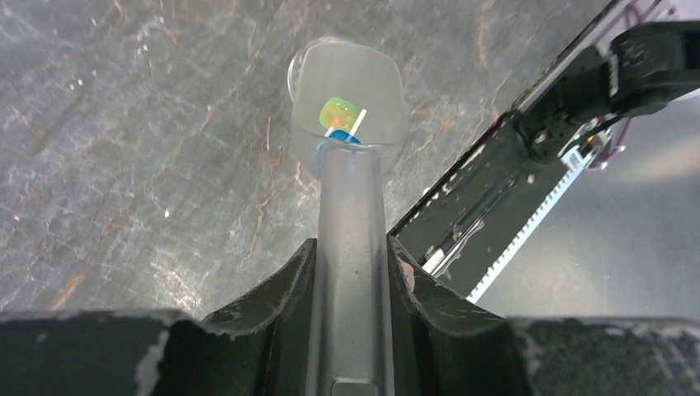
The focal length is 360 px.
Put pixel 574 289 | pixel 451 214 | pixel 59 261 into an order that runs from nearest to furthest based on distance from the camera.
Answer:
pixel 59 261, pixel 451 214, pixel 574 289

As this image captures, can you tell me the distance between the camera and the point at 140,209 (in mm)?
311

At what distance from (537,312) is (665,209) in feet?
0.95

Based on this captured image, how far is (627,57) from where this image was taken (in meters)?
0.37

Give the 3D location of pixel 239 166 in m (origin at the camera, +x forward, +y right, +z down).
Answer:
(0.341, -0.111, -0.032)

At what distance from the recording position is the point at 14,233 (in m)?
0.28

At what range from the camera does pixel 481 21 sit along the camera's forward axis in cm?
45.2

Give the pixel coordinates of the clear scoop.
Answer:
[350, 91]

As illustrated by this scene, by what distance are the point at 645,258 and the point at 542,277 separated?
0.647ft

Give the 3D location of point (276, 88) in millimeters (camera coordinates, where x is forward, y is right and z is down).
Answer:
(359, -79, -111)

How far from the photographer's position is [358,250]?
0.399 ft

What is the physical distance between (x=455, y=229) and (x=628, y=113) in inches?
9.13

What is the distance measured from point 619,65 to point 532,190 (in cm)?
16.2

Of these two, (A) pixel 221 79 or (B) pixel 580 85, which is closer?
(A) pixel 221 79

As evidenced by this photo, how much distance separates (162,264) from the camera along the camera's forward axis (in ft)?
1.03

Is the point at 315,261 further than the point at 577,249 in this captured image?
No

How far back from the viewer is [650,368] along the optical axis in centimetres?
3.1

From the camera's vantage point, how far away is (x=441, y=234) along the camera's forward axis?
409 millimetres
